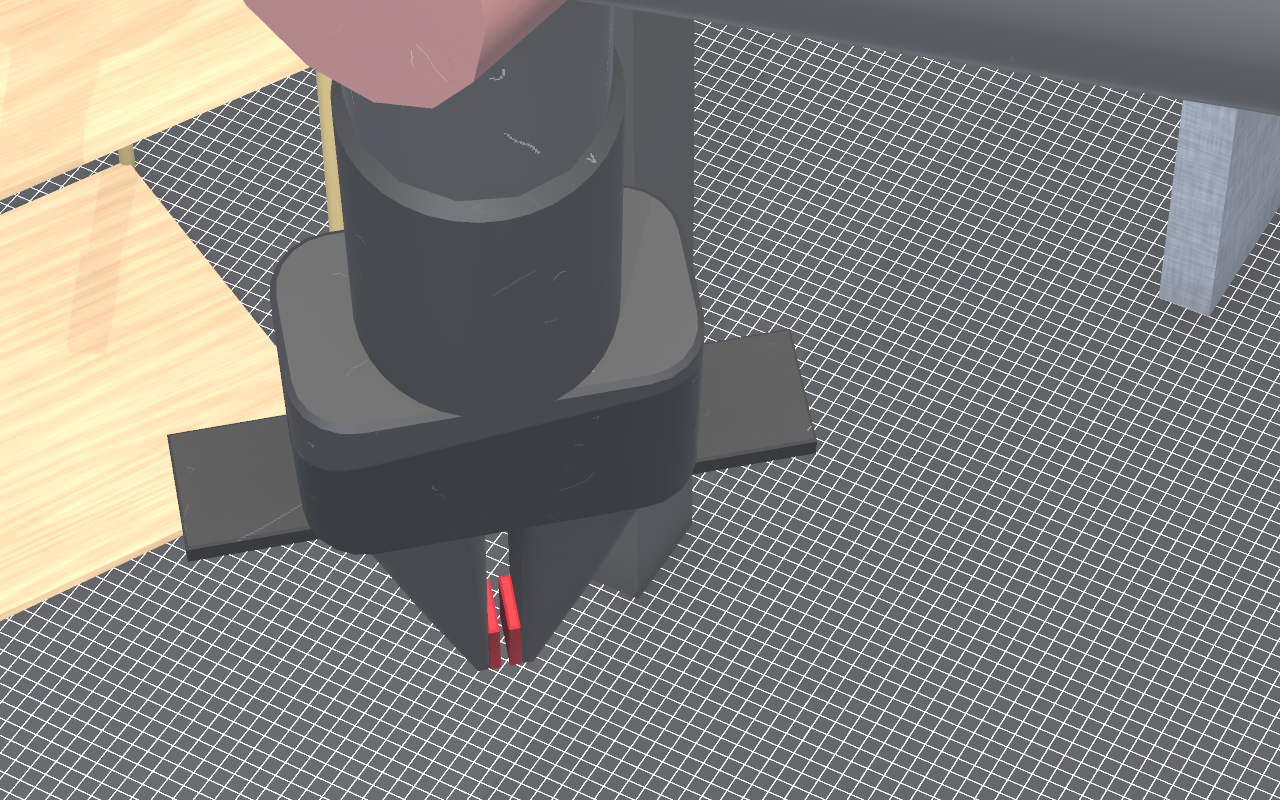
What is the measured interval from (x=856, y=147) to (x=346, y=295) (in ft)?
6.059

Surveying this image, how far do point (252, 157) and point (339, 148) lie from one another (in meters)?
1.908

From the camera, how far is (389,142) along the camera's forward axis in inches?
24.82

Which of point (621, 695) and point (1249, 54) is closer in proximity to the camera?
point (1249, 54)

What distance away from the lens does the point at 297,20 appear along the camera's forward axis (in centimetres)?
58.5

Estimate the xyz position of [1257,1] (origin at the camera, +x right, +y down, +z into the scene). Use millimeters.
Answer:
(74, -48, 501)

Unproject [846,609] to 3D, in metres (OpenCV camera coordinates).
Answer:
(0.113, 0.115, 2.304)

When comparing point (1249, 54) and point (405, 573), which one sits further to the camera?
point (405, 573)

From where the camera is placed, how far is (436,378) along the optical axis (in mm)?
691

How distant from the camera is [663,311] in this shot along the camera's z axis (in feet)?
2.343

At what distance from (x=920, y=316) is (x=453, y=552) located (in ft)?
5.568

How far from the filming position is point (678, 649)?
2.286 meters

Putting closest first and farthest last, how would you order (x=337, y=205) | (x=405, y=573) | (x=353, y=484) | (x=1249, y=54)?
(x=1249, y=54) → (x=353, y=484) → (x=405, y=573) → (x=337, y=205)

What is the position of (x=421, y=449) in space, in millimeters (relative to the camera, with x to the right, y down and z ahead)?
(-37, 8, 715)

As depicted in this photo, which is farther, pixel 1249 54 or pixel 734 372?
pixel 734 372

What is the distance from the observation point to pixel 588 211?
653 millimetres

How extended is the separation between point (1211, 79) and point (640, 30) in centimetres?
149.4

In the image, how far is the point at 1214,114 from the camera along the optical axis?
2.333 metres

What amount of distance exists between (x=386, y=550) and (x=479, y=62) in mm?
201

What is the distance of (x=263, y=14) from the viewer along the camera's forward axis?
589mm

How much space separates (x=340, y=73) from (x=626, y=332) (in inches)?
5.38

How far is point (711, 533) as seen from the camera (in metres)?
2.342

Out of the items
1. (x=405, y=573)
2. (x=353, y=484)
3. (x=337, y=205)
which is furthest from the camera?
(x=337, y=205)
